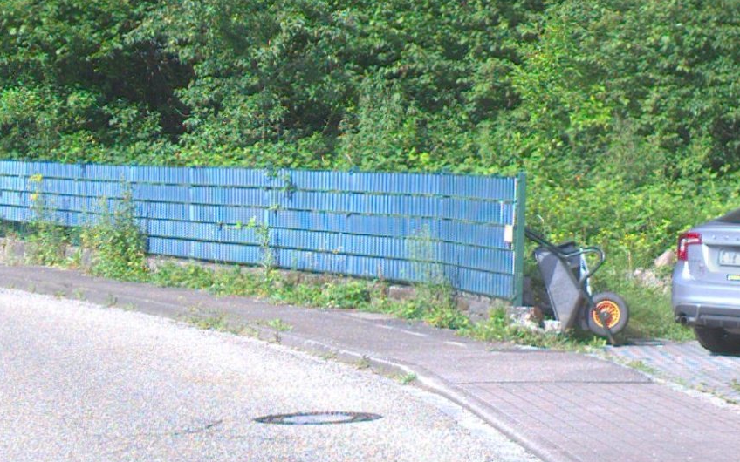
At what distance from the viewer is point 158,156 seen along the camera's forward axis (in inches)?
1628

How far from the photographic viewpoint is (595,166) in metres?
34.0

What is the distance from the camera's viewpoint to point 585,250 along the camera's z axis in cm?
2549

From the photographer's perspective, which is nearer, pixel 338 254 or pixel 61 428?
pixel 61 428

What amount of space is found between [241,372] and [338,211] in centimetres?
788

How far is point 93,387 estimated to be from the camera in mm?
20951

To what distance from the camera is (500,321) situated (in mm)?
25456

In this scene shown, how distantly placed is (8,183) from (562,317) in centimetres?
1729

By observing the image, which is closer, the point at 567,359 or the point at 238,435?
the point at 238,435

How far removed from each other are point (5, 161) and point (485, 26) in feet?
24.9

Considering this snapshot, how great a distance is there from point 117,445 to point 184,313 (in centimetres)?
1239

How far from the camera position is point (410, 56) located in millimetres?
37602

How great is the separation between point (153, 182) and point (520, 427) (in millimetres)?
17263

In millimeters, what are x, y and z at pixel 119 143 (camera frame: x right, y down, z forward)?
(-3511, -1215, 41767)

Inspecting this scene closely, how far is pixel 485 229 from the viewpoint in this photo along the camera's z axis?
2642 centimetres

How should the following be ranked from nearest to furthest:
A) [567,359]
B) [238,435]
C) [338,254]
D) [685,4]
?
[238,435] → [567,359] → [338,254] → [685,4]

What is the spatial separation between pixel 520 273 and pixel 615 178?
9.45m

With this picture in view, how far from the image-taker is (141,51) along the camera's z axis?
1658 inches

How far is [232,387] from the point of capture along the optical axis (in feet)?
68.6

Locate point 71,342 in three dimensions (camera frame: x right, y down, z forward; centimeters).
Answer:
(-254, 94, 2541)

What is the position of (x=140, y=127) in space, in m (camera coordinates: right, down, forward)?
(-3.19, -1.43, 41.58)

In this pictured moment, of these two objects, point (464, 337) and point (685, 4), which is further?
point (685, 4)

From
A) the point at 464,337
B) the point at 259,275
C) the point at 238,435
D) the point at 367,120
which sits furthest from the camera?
the point at 367,120
